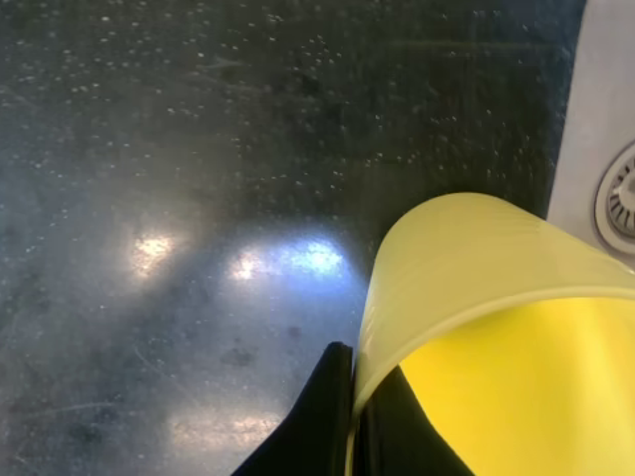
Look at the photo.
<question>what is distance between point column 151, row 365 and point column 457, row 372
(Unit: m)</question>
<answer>0.11</answer>
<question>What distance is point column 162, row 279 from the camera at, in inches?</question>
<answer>6</answer>
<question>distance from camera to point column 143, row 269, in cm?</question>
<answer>14</answer>
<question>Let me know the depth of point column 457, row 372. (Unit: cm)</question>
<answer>13</answer>
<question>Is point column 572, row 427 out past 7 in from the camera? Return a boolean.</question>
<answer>False</answer>
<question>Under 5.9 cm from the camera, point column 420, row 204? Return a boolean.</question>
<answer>False</answer>
